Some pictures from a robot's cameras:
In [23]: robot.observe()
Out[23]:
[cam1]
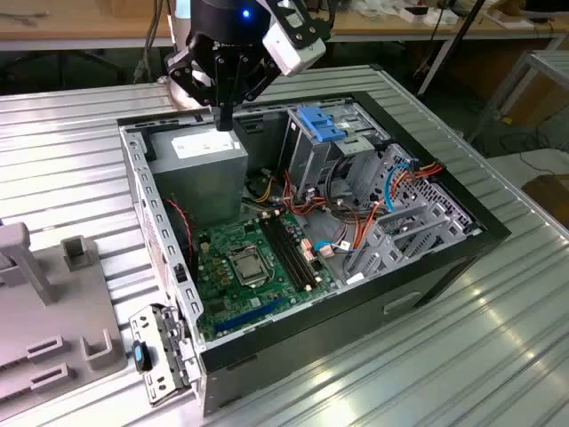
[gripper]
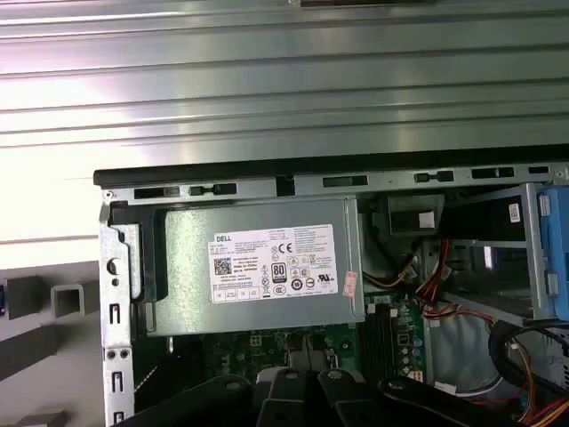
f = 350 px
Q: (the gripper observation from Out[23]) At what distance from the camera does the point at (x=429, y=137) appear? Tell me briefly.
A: It's about 381 mm away.
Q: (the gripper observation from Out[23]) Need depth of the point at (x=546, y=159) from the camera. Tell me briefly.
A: About 213 mm.
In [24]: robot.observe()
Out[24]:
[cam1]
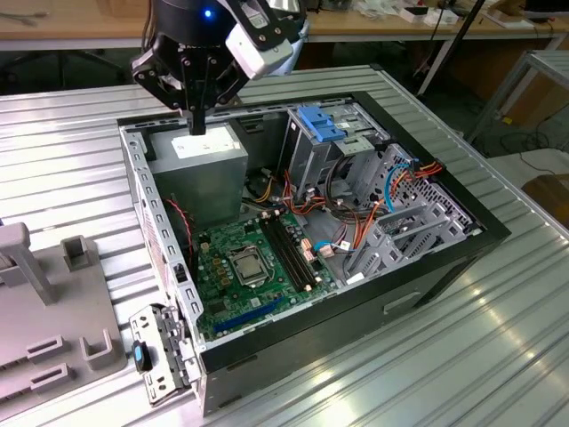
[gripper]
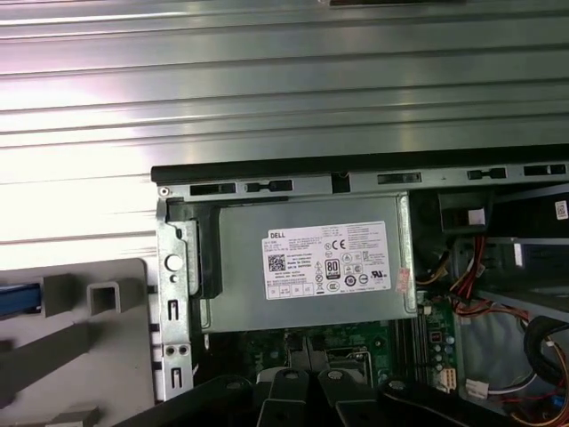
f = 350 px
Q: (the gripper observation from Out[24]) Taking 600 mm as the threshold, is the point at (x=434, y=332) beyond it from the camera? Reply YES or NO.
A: NO
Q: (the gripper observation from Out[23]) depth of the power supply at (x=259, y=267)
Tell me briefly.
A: Somewhere near 215 mm.
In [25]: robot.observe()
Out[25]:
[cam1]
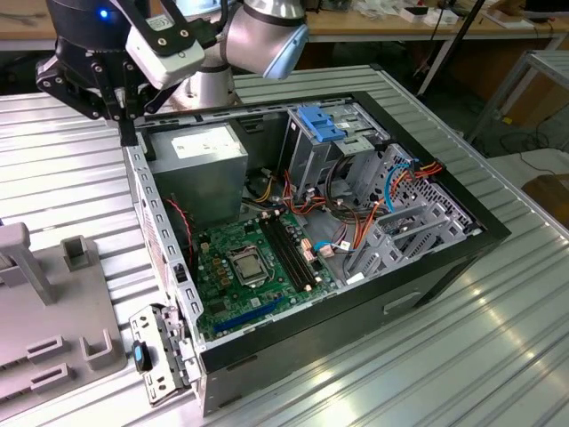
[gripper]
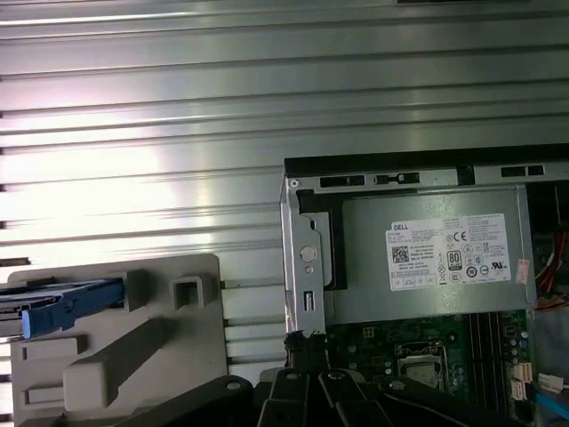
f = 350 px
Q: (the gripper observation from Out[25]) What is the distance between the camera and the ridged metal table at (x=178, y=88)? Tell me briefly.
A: 381 mm or so.
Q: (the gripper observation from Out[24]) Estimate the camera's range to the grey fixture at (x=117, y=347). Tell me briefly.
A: Depth: 358 mm.
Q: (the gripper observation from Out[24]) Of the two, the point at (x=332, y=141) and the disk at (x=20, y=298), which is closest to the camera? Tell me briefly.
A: Pretty sure it's the disk at (x=20, y=298).
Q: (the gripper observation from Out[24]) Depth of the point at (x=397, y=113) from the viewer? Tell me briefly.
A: Close to 382 mm.
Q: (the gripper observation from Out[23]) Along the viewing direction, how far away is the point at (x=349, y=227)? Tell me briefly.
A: 217 mm or so.
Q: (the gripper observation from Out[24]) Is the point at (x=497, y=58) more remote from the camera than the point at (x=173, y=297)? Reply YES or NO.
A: YES
